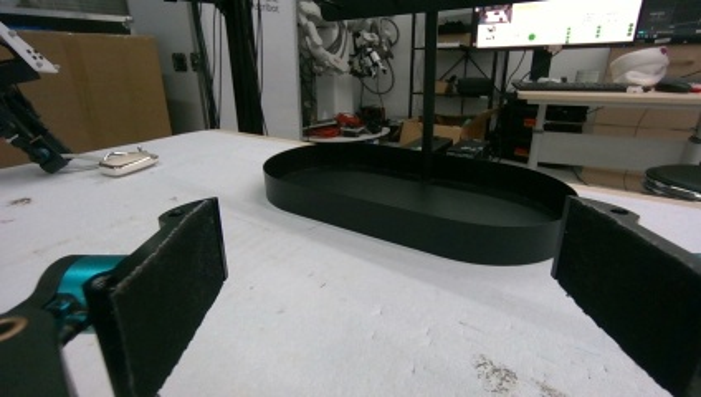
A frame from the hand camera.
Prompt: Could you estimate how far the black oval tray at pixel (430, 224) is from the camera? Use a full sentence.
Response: The depth at the black oval tray at pixel (430, 224) is 25 cm.

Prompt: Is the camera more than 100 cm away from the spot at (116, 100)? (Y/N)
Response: Y

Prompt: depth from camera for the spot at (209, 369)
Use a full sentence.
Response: The distance between the camera and the spot at (209, 369) comes out to 16 cm.

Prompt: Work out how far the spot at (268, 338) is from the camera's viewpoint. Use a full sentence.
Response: Along the camera's viewing axis, the spot at (268, 338) is 18 cm out.

